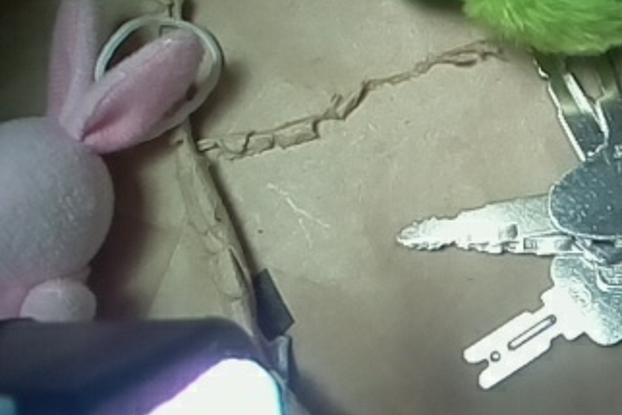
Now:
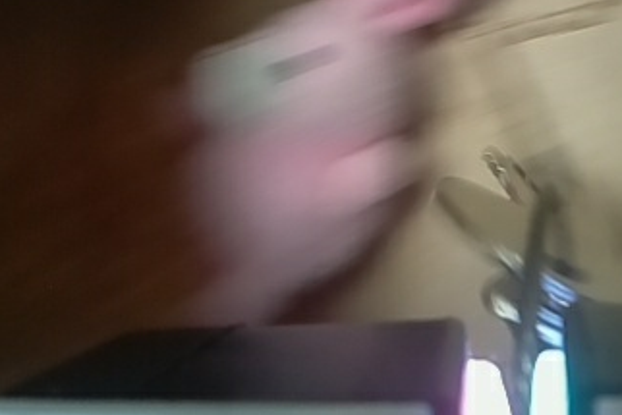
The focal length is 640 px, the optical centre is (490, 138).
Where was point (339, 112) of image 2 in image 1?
[11, 249]
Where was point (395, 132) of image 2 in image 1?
[87, 264]
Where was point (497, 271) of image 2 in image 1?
hidden
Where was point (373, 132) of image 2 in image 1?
[57, 267]
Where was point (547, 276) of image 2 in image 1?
hidden
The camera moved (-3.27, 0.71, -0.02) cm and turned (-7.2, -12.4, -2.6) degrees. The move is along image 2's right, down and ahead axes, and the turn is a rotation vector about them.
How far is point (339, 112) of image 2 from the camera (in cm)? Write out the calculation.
Match in image 1: (11, 249)
Lens distortion: too large to triangulate
Estimated depth ≈ 13.4 cm
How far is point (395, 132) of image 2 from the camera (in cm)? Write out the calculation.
Match in image 1: (87, 264)
Lens distortion: too large to triangulate
Estimated depth ≈ 14.4 cm
